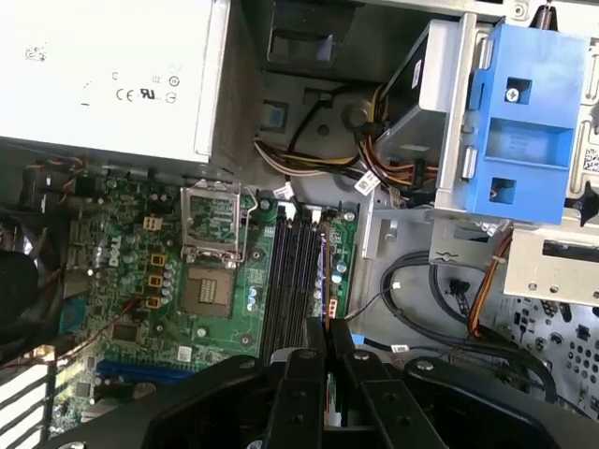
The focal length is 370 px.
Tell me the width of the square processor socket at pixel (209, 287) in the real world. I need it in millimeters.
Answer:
41 millimeters
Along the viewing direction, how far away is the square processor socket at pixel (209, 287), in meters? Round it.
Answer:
0.31 meters
